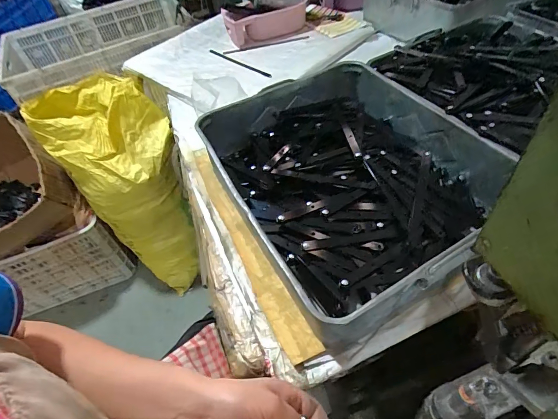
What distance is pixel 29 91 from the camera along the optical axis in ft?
5.86

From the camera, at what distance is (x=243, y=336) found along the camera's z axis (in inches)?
22.83

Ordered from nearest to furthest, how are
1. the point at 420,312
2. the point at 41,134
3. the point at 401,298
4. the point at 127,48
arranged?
the point at 401,298 → the point at 420,312 → the point at 41,134 → the point at 127,48

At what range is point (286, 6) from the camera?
1154mm

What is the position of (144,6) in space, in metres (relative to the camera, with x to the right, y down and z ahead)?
(-0.829, -1.248, 2.172)

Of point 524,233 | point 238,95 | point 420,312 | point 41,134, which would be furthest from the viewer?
point 41,134

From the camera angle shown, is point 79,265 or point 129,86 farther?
point 79,265

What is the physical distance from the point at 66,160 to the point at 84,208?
0.24 meters

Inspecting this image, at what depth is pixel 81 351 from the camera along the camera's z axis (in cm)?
35.6

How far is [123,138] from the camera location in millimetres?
1164

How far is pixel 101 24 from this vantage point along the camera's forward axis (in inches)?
92.87

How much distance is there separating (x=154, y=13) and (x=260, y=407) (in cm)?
238.6

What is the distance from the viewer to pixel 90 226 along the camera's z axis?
4.461 feet

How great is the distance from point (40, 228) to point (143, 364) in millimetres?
1222

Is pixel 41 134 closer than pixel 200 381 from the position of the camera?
No

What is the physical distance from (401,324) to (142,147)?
0.99 m

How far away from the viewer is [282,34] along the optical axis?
4.048ft

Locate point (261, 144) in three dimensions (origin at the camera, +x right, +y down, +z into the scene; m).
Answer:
(-0.038, -0.145, 0.793)

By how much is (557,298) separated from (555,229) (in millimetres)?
34

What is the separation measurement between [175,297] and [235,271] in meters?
1.07

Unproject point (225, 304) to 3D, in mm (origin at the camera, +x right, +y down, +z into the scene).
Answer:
(-94, 168, 623)

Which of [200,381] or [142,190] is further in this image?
[142,190]

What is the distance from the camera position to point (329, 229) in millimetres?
590
